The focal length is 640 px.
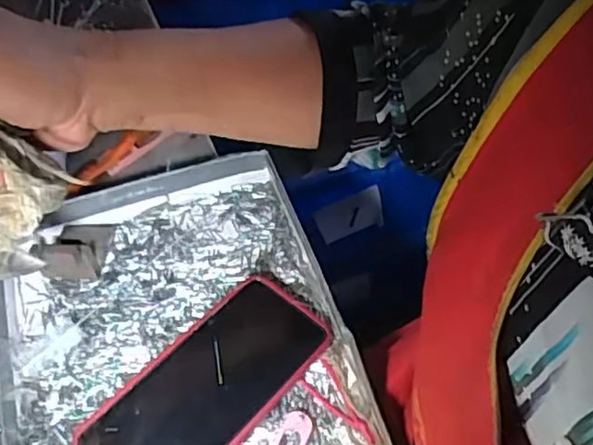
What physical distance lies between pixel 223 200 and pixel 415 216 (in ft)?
1.594

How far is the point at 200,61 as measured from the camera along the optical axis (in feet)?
1.062

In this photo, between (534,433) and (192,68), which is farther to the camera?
(192,68)

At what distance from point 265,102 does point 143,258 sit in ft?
0.644

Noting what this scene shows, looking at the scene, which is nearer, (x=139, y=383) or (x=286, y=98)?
(x=286, y=98)

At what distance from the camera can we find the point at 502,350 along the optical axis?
246 millimetres

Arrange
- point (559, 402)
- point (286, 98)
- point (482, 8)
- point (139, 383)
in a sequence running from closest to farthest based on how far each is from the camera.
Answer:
point (559, 402)
point (482, 8)
point (286, 98)
point (139, 383)

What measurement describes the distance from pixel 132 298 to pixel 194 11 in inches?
28.88

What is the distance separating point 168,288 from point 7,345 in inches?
4.20

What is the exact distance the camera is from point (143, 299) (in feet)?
1.554

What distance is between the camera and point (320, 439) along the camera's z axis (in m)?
0.414

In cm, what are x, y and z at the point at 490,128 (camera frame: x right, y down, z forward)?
(8.5, -4.1, 27.1)

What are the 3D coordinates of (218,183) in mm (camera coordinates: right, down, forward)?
(-61, -32, 526)

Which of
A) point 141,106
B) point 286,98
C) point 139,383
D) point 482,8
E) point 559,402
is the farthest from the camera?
point 139,383

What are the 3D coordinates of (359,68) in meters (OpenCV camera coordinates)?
(0.037, -0.088, 0.361)

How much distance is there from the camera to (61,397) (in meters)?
0.431

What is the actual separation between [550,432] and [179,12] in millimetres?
990

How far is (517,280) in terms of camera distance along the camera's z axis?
0.233 m

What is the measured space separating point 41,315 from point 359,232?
1.832 feet

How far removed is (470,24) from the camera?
29.4cm

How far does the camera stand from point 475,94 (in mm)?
319

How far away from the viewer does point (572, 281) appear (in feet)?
0.675
